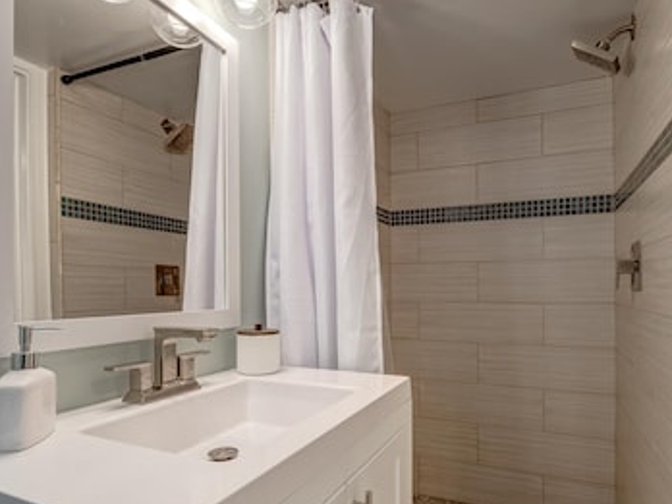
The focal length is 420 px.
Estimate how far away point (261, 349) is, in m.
1.111
